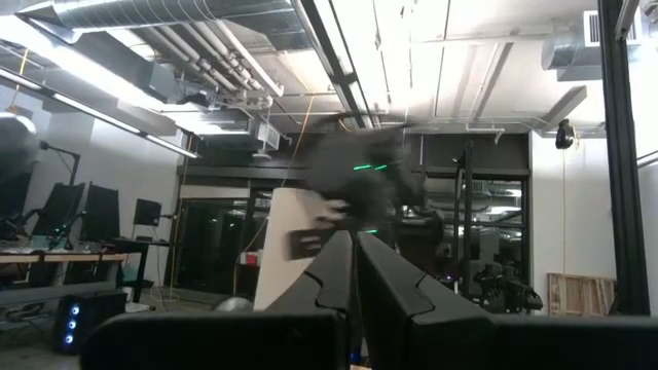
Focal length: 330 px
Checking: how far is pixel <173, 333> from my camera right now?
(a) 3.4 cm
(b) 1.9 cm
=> (a) 3.4 cm
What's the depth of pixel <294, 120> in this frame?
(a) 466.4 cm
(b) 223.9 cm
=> (a) 466.4 cm
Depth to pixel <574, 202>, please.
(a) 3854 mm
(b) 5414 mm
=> (a) 3854 mm
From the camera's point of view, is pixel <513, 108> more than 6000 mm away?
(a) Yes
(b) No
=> (b) No
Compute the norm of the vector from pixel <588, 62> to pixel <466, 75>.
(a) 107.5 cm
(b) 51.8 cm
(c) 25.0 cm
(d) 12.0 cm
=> (a) 107.5 cm
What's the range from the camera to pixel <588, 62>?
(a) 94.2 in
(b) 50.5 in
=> (a) 94.2 in
